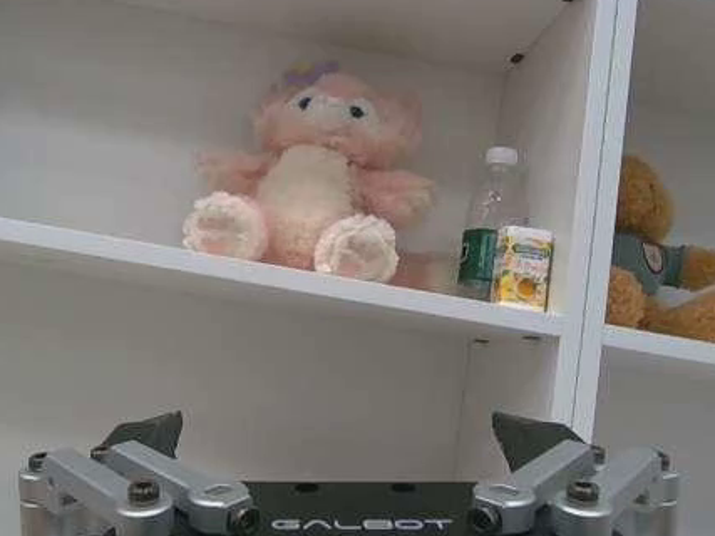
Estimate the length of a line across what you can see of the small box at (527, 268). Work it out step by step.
Actual size ≈ 4.9 cm
Edges: (494, 265), (550, 271)
Apparent size = √((550 − 494)² + (271 − 265)²) = 56 px
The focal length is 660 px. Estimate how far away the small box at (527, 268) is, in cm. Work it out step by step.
Distance from the camera = focal length × actual size / apparent size = 660 × 4.9 / 56 = 57.8 cm
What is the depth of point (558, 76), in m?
0.647
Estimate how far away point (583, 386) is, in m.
0.542
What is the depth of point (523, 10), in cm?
67.5
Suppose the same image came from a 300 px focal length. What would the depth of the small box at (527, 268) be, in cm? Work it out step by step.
Distance from the camera = focal length × actual size / apparent size = 300 × 4.9 / 56 = 26.2 cm
